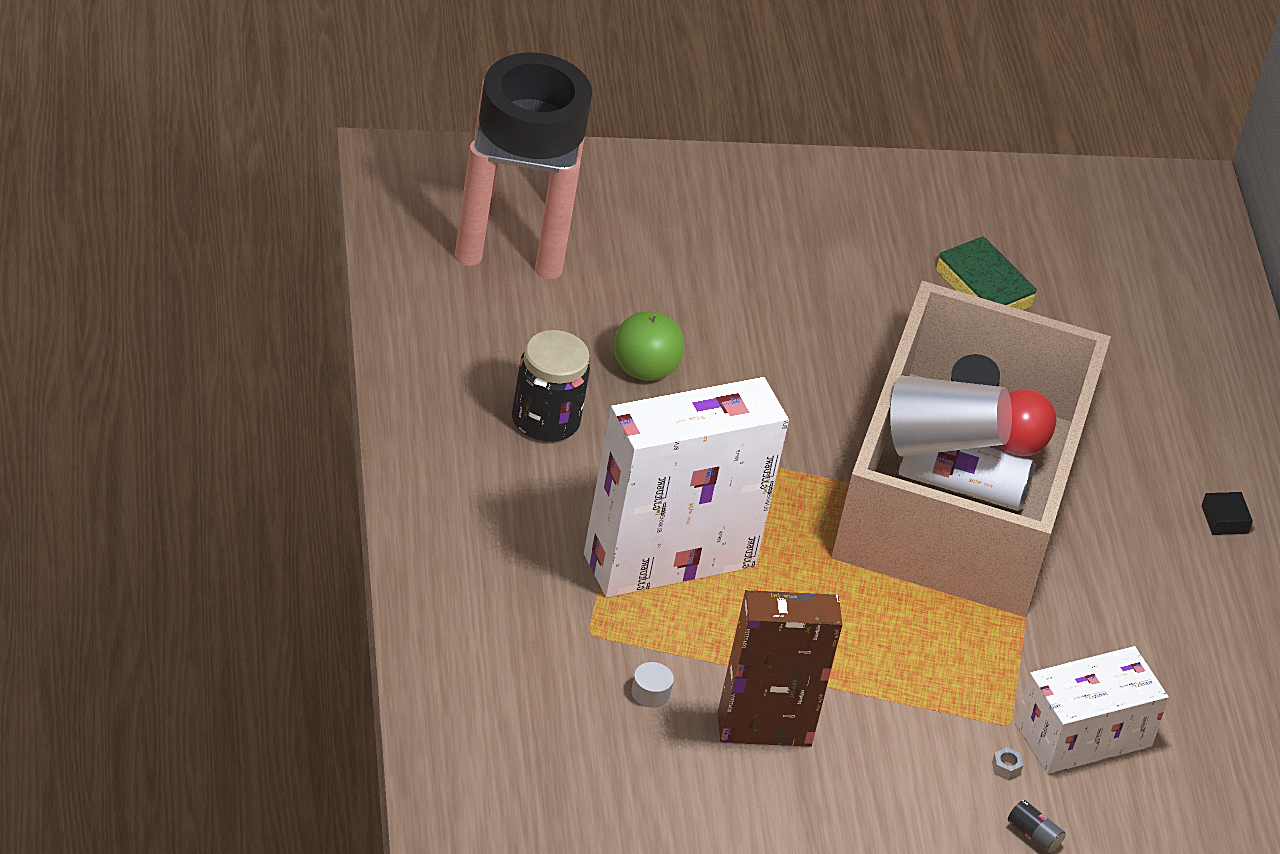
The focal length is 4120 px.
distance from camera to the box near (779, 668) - 3.8 meters
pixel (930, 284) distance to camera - 4.2 meters
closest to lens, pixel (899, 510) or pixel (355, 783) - pixel (899, 510)
